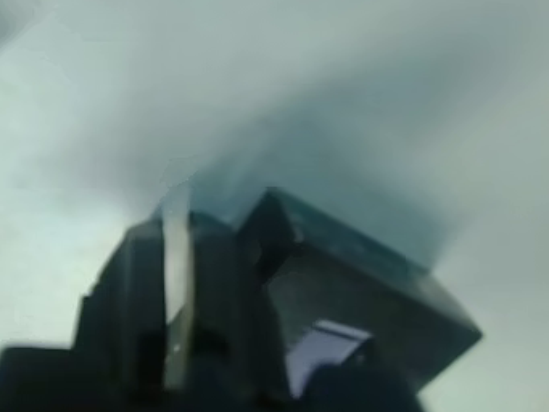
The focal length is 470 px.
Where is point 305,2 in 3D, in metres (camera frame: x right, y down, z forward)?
(0.005, -0.040, 0.103)

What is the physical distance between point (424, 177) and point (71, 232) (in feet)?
0.285

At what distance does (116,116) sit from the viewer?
0.103 meters

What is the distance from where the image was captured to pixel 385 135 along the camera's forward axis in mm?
119

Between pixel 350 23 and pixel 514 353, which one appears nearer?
pixel 350 23

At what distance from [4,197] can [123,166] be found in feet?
0.098

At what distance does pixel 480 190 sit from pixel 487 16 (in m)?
0.040

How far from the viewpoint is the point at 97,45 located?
9.6cm

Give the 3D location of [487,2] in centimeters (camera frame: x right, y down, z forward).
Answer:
(4.1, -4.0, 11.1)

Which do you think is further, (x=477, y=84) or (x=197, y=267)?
(x=477, y=84)

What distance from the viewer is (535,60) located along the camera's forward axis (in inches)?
4.68

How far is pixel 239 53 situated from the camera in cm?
10.4

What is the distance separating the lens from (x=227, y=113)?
0.108m

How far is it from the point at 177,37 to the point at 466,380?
0.137 m

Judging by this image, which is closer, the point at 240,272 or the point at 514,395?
the point at 240,272

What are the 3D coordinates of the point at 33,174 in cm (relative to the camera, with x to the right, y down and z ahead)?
(-5.5, -0.8, 10.3)

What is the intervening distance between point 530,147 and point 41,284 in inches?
4.90

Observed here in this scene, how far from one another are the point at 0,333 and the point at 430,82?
0.411 feet

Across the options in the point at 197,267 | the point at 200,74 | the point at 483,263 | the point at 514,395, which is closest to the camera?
the point at 197,267

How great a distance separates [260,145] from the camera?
11.3cm

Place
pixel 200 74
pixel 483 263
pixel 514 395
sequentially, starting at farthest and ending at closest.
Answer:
pixel 514 395 → pixel 483 263 → pixel 200 74

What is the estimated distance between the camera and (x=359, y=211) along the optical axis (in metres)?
0.126

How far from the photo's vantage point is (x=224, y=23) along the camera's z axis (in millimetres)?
101
